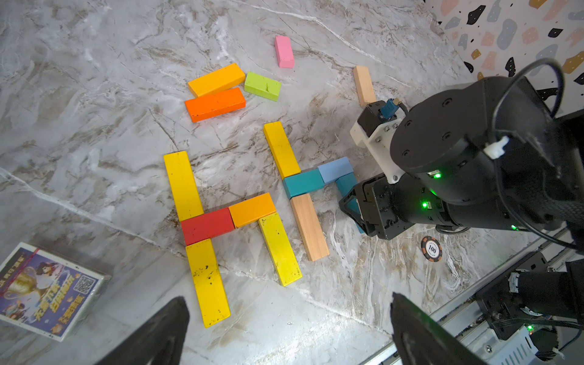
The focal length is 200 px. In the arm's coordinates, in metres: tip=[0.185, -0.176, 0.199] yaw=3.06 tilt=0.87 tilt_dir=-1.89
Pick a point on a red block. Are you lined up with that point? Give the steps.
Red block: at (207, 226)
Going straight down, the gripper lands at: (249, 286)
Offset right in the image: about -0.059 m
Offset up in the image: about 0.067 m
Image right, in the arm's axes = (cos(yaw), sin(yaw)) = (cos(3.06), sin(3.06)) = (-0.997, 0.082)
Image up, in the arm's axes = (-sin(yaw), cos(yaw)) = (-0.082, -0.997)
Move = offset right * image right + offset up * image up = -0.059 * (-0.997, 0.082) + 0.067 * (-0.082, -0.997) = (0.053, -0.072) m
Goal = tip + move = (0.185, -0.176) + (0.053, -0.072) = (0.238, -0.248) m
Distance to move = sqrt(0.053^2 + (-0.072)^2) = 0.089 m
Lined up (within 0.02 m)? 0.089 >= 0.02, so no
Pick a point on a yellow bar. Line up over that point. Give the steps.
Yellow bar: at (270, 223)
Going straight down, the gripper lands at: (249, 286)
Offset right in the image: about 0.022 m
Offset up in the image: about 0.074 m
Image right, in the arm's axes = (cos(yaw), sin(yaw)) = (cos(3.06), sin(3.06)) = (-0.997, 0.082)
Image up, in the arm's axes = (-sin(yaw), cos(yaw)) = (-0.082, -0.997)
Move = offset right * image right + offset up * image up = 0.022 * (-0.997, 0.082) + 0.074 * (-0.082, -0.997) = (-0.028, -0.072) m
Goal = tip + move = (0.185, -0.176) + (-0.028, -0.072) = (0.157, -0.248) m
Distance to move = sqrt((-0.028)^2 + (-0.072)^2) = 0.077 m
Lined up already (within 0.02 m)? 0.077 >= 0.02, so no
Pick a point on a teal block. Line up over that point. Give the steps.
Teal block: at (303, 183)
Going straight down, the gripper lands at: (249, 286)
Offset right in the image: about 0.070 m
Offset up in the image: about 0.135 m
Image right, in the arm's axes = (cos(yaw), sin(yaw)) = (cos(3.06), sin(3.06)) = (-0.997, 0.082)
Image up, in the arm's axes = (-sin(yaw), cos(yaw)) = (-0.082, -0.997)
Move = offset right * image right + offset up * image up = 0.070 * (-0.997, 0.082) + 0.135 * (-0.082, -0.997) = (-0.081, -0.129) m
Goal = tip + move = (0.185, -0.176) + (-0.081, -0.129) = (0.104, -0.305) m
Distance to move = sqrt((-0.081)^2 + (-0.129)^2) = 0.152 m
Lined up already (within 0.02 m)? 0.152 >= 0.02, so no
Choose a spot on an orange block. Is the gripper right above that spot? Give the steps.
Orange block: at (205, 107)
Going straight down, the gripper lands at: (249, 286)
Offset right in the image: about -0.085 m
Offset up in the image: about 0.238 m
Image right, in the arm's axes = (cos(yaw), sin(yaw)) = (cos(3.06), sin(3.06)) = (-0.997, 0.082)
Image up, in the arm's axes = (-sin(yaw), cos(yaw)) = (-0.082, -0.997)
Move = offset right * image right + offset up * image up = -0.085 * (-0.997, 0.082) + 0.238 * (-0.082, -0.997) = (0.065, -0.244) m
Goal = tip + move = (0.185, -0.176) + (0.065, -0.244) = (0.250, -0.420) m
Distance to move = sqrt(0.065^2 + (-0.244)^2) = 0.253 m
Lined up (within 0.02 m)? 0.253 >= 0.02, so no
